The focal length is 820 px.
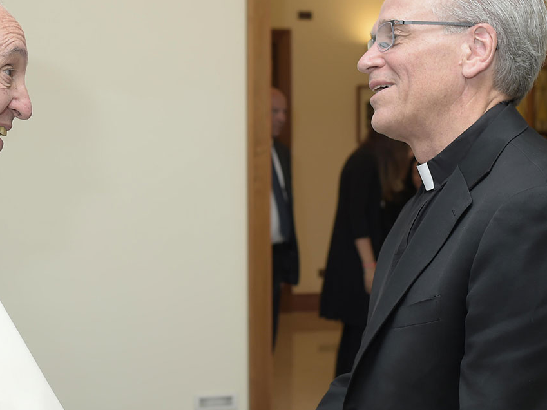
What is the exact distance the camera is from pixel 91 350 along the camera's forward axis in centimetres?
394

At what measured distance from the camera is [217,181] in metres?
4.08

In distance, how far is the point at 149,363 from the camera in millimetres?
4015

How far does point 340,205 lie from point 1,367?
11.9 ft

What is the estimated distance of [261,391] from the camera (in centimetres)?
413

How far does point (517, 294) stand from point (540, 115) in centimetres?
734

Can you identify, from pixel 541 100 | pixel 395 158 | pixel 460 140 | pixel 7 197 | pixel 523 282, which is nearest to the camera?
pixel 523 282

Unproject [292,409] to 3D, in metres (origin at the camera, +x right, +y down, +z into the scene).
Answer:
(0.13, 1.37, 5.46)

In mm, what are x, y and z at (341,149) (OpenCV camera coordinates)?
(745, -623, 9257)

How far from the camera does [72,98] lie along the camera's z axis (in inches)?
152

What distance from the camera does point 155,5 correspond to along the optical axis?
3.96 metres

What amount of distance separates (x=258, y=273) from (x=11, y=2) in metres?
1.77

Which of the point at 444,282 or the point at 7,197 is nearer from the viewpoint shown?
the point at 444,282

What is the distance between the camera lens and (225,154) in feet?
13.4

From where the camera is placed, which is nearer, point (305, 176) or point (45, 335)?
point (45, 335)

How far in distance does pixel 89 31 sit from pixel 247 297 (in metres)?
1.53

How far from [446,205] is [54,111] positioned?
8.88 feet

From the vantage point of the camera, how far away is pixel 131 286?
398cm

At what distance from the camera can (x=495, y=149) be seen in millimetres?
1540

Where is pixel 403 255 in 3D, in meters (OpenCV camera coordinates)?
(0.25, 0.10, 1.59)

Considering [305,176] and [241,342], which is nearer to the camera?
[241,342]

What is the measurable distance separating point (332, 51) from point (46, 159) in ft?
18.8

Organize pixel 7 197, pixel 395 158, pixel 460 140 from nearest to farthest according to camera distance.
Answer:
pixel 460 140 < pixel 7 197 < pixel 395 158
